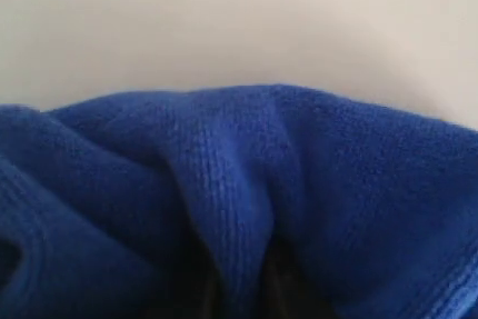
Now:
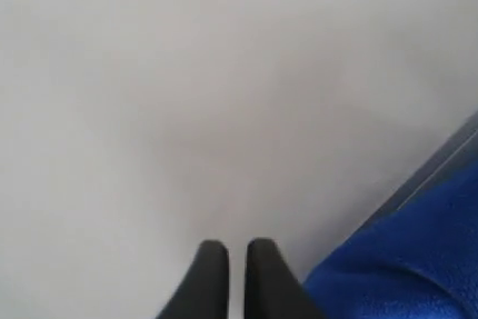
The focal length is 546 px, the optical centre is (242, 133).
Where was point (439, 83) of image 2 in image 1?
out of view
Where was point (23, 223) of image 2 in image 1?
out of view
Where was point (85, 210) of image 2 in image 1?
out of view
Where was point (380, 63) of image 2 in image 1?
out of view
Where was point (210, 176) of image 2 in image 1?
out of view
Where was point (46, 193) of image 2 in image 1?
out of view
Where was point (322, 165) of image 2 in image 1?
out of view
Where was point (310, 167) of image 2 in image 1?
out of view
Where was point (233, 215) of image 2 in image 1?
out of view
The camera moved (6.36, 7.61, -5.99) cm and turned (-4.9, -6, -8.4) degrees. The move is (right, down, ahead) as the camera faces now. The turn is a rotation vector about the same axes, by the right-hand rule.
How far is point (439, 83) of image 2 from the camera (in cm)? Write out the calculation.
Same point in image 1: out of view, so can't triangulate
Depth ≈ 18.8 cm
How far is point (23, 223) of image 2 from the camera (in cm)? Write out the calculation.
Same point in image 1: out of view, so can't triangulate
Depth ≈ 21.5 cm
